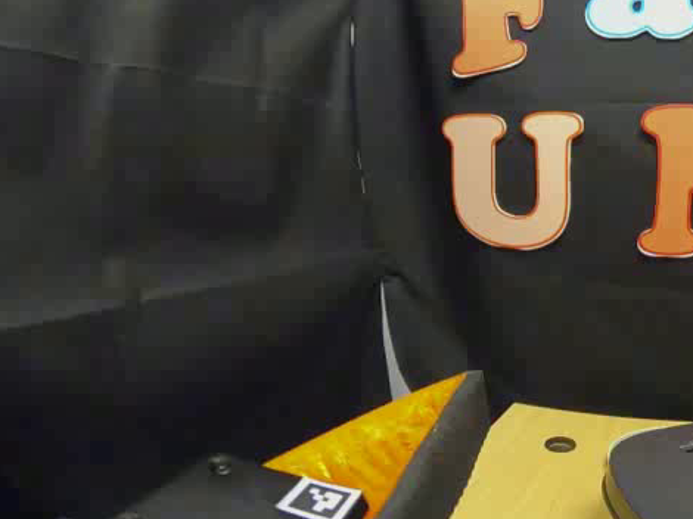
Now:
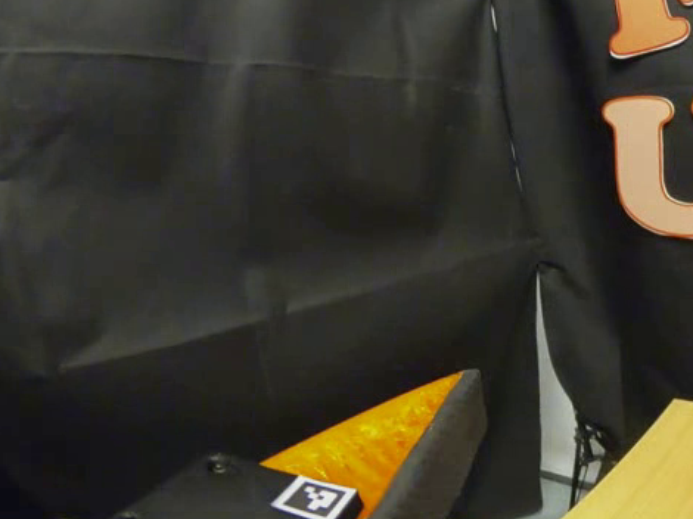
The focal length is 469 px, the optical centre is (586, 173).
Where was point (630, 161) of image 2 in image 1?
[465, 175]
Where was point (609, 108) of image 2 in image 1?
[448, 124]
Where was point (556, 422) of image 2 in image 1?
hidden
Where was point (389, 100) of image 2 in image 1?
[244, 108]
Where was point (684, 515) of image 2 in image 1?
[514, 508]
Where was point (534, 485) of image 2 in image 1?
hidden
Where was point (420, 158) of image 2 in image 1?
[268, 164]
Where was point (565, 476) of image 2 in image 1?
hidden
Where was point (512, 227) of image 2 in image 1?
[355, 235]
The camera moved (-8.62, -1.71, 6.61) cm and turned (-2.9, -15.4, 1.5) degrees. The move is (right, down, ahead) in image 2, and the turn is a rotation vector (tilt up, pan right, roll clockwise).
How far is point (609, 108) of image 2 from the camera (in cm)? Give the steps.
In image 1: (448, 124)
Lens distortion: too large to triangulate
Depth: about 99.3 cm
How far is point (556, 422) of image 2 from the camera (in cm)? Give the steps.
In image 1: hidden, so can't triangulate
Depth: about 120.6 cm
